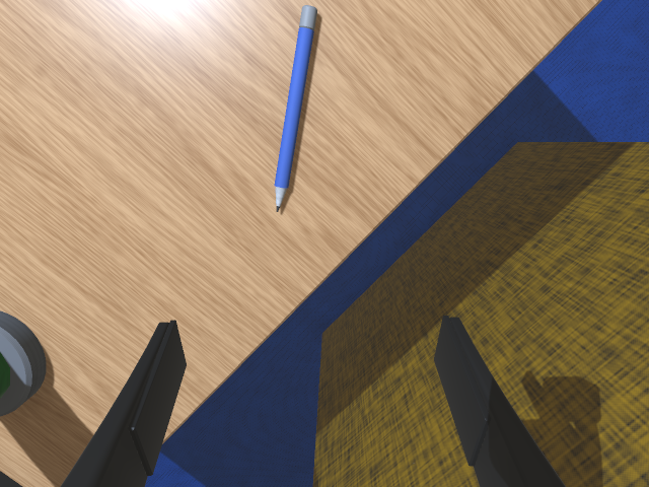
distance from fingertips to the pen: 21cm
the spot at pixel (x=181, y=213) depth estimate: 32cm
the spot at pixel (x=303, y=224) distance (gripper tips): 21cm
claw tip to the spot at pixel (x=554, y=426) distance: 43cm
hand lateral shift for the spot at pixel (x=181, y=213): 10cm left
